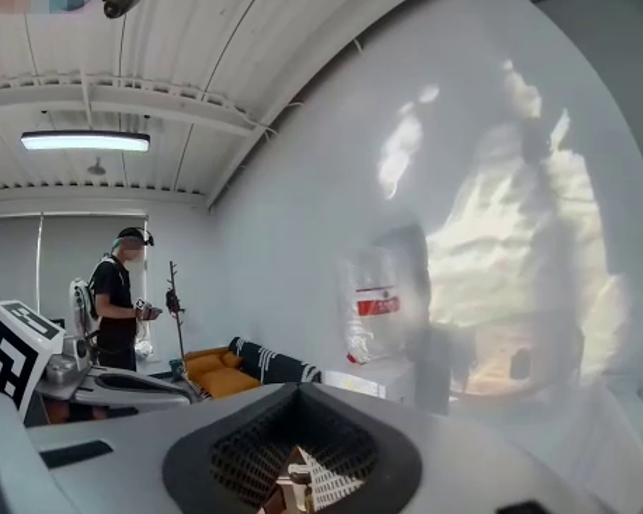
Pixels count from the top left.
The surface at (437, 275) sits 83.0 centimeters from the camera.
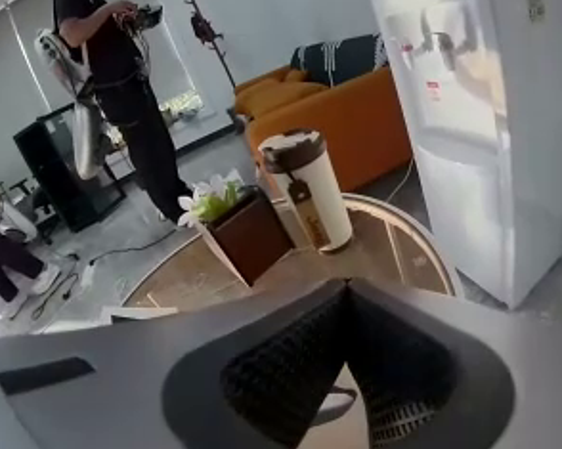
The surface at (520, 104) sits 31.6 centimeters from the camera.
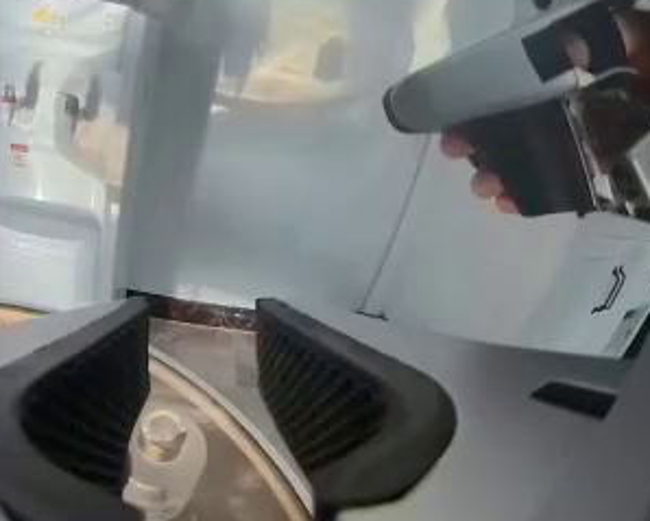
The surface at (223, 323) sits 105.5 centimeters from the camera.
